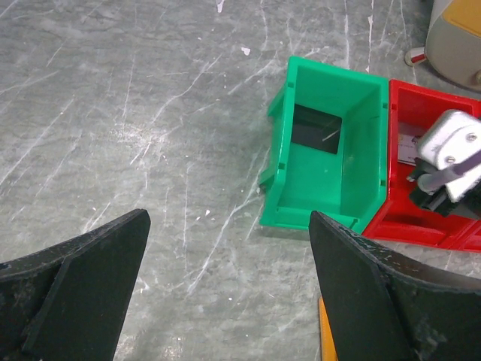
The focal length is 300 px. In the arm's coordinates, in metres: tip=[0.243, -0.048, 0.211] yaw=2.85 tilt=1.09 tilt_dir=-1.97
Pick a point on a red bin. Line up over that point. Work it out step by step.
Red bin: at (416, 105)
Going straight down, the gripper lands at: (208, 234)
Error right in the picture ≈ 0.248 m
Error up in the picture ≈ 0.157 m
Picture right, in the arm's axes = (cos(yaw), sin(yaw)) = (cos(2.85), sin(2.85)) = (-0.958, 0.287)
Picture up, in the arm's axes = (-sin(yaw), cos(yaw)) = (-0.287, -0.958)
Move = error right * picture right + error up * picture up = 0.248 * (-0.958, 0.287) + 0.157 * (-0.287, -0.958) = (-0.283, -0.079) m
New position = tip + move = (0.243, -0.048) + (-0.283, -0.079) = (-0.040, -0.127) m
Distance to move = sqrt((-0.283)^2 + (-0.079)^2) = 0.294 m
Lined up already (within 0.02 m)? 0.294 >= 0.02, so no
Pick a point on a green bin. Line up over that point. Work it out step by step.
Green bin: at (338, 180)
Going straight down, the gripper lands at: (208, 234)
Error right in the picture ≈ 0.167 m
Error up in the picture ≈ 0.070 m
Picture right, in the arm's axes = (cos(yaw), sin(yaw)) = (cos(2.85), sin(2.85)) = (-0.958, 0.287)
Picture up, in the arm's axes = (-sin(yaw), cos(yaw)) = (-0.287, -0.958)
Move = error right * picture right + error up * picture up = 0.167 * (-0.958, 0.287) + 0.070 * (-0.287, -0.958) = (-0.180, -0.019) m
New position = tip + move = (0.243, -0.048) + (-0.180, -0.019) = (0.063, -0.067) m
Distance to move = sqrt((-0.180)^2 + (-0.019)^2) = 0.181 m
Lined up already (within 0.02 m)? 0.181 >= 0.02, so no
